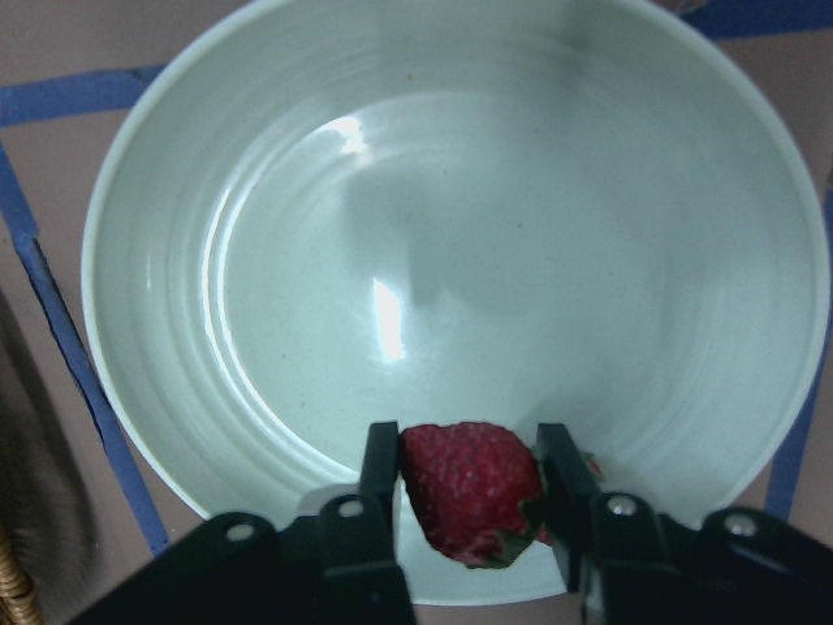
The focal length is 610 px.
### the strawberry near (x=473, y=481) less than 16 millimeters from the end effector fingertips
Nope

